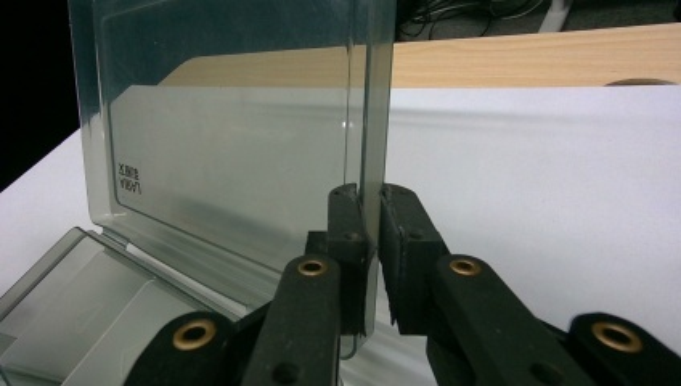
(1) How far is the surface at [482, 24] from me, looking through this camera?
Solution: 1431 mm
(2) How far is the surface at [156, 34] from me, looking through this camera?
Solution: 172 mm
(3) How far is the surface at [399, 111] from me, looking through this camera?
Solution: 236 mm
(4) How far is the surface at [222, 36] from me, looking through this camera?
Solution: 150 mm
(5) How far is the surface at [61, 361] from me, looking through this camera?
Solution: 169 mm
